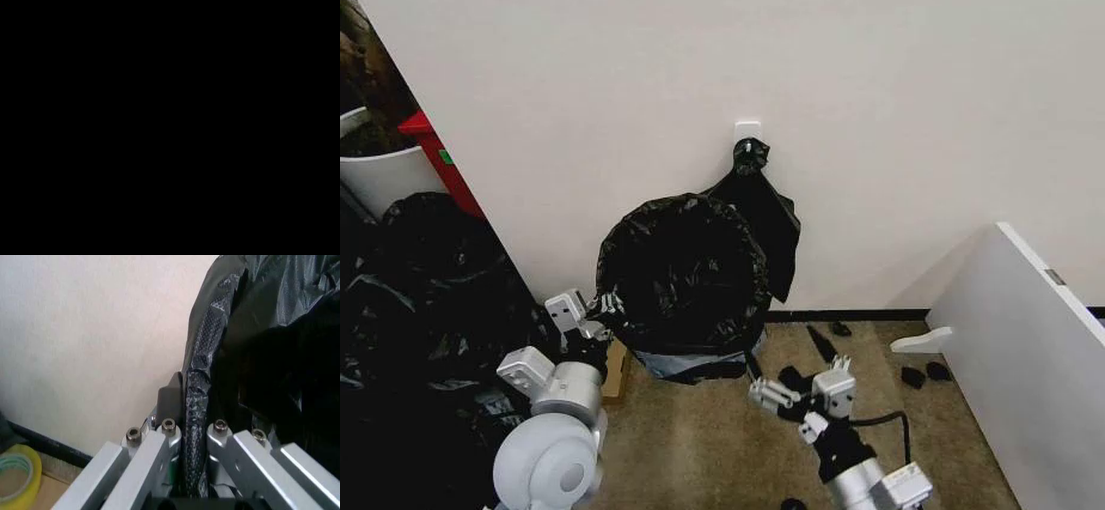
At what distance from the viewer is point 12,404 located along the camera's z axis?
47.4cm

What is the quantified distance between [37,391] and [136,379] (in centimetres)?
26.9

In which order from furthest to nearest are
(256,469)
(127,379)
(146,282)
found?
(127,379) > (146,282) > (256,469)

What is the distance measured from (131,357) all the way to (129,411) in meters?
0.122

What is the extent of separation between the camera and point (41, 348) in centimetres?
41.0

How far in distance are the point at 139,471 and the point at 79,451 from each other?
550 mm

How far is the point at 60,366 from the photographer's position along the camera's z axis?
1.394 feet

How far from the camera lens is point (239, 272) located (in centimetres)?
10.4

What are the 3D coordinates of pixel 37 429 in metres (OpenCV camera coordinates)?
(-0.389, 0.100, 0.504)

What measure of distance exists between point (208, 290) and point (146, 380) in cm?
33.4

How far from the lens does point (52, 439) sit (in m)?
0.516

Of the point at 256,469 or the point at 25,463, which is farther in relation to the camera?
the point at 25,463

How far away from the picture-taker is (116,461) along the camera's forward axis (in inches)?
2.93

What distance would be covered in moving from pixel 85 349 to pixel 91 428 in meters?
0.181

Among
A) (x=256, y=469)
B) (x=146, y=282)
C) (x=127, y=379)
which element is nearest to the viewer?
(x=256, y=469)

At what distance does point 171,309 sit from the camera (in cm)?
36.4

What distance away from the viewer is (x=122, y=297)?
35.8cm

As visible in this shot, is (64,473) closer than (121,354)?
No

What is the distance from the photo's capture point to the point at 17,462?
0.416 metres

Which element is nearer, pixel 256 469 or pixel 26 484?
pixel 256 469

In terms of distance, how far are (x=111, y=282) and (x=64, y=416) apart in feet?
1.040

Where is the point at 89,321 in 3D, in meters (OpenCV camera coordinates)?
(-0.177, -0.104, 0.380)

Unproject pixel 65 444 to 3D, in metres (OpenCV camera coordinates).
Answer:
(-0.316, 0.140, 0.522)
